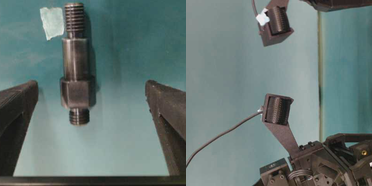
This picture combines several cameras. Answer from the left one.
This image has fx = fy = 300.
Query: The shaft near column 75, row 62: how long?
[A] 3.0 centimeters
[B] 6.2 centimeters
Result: B
